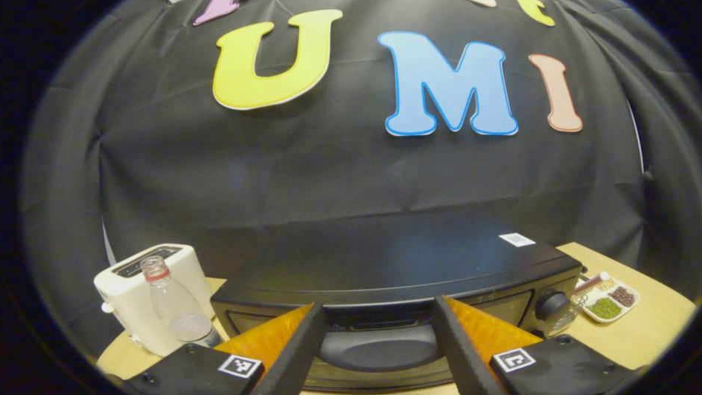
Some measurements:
For the point at (464, 205) versus the black electric oven located at (400, 275), closer to the camera is the black electric oven located at (400, 275).
Measured from the camera, the point at (412, 196) is 502 mm away.
Looking at the point at (359, 216) and the point at (356, 249), the camera sits closer to the point at (356, 249).
The camera depth at the point at (537, 151) is 477 mm.
